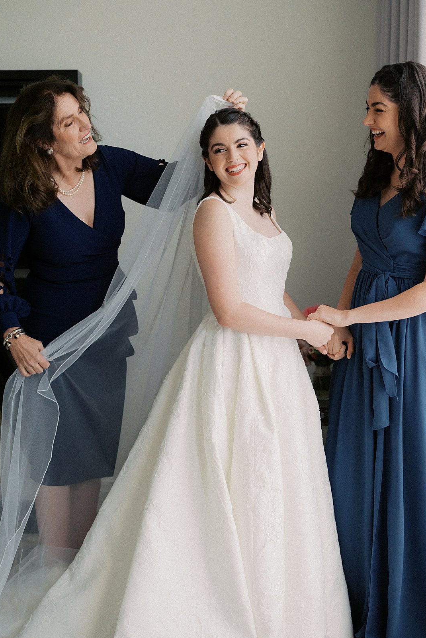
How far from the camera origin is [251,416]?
1.84m

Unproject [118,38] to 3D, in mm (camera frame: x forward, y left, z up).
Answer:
(3086, 434, 1294)

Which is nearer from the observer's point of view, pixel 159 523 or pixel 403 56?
pixel 159 523

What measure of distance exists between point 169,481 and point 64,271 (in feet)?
2.49

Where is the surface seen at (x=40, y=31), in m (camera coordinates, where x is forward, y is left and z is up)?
(3.12, 0.80, 1.33)

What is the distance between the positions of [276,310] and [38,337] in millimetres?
774

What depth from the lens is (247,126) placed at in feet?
6.25

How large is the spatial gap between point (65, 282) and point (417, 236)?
1.09 m

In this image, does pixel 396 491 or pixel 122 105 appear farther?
pixel 122 105

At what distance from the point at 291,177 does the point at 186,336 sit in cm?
135

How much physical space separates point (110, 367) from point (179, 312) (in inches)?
10.5

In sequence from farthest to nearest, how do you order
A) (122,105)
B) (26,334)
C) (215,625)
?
1. (122,105)
2. (26,334)
3. (215,625)

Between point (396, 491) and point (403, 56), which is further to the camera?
point (403, 56)

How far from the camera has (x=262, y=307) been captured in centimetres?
194

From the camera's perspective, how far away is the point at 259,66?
3.07m

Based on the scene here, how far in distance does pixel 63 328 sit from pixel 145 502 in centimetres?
64

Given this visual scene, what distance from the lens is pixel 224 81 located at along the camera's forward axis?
10.1ft

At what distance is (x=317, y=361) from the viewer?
2.86 m

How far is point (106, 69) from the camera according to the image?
311 centimetres

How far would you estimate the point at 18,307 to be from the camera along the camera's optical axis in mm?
2110

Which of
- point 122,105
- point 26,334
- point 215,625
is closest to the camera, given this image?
point 215,625

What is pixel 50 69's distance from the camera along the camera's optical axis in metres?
3.10

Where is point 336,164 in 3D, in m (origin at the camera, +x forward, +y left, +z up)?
(3.10, -0.58, 0.72)
